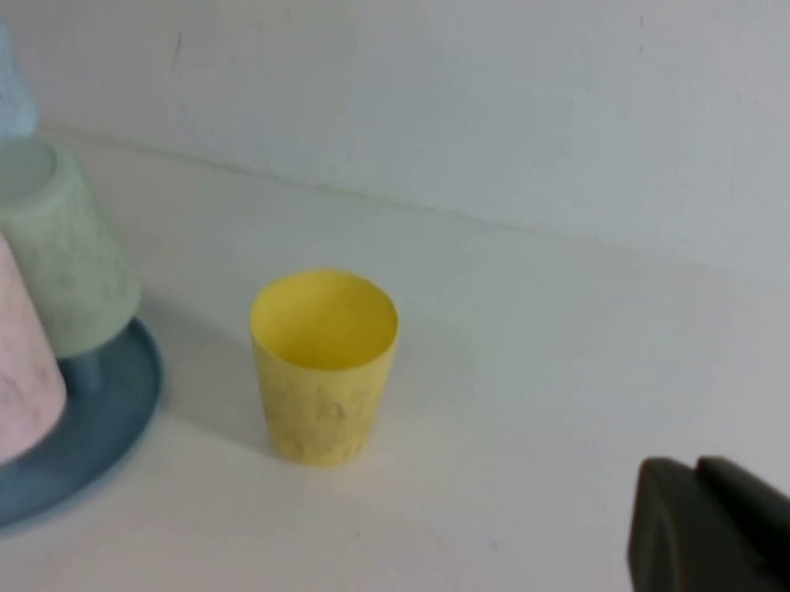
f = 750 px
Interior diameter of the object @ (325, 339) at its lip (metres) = 0.07
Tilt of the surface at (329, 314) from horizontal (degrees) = 75
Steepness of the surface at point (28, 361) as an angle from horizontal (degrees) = 83
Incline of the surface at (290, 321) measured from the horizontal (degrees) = 76
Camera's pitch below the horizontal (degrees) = 41
